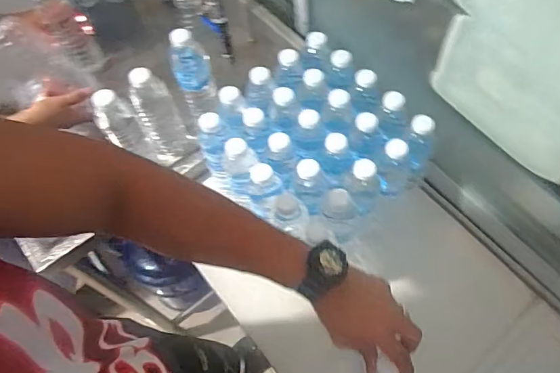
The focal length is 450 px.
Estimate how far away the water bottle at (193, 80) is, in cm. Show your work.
Edge pixels: (176, 28), (211, 112)
Real span ≈ 16.8 cm
Span in the image = √((211 - 176)² + (112 - 28)²) = 91 px
Depth = focal length × real span / span in the image = 450 × 16.8 / 91 = 83.1 cm
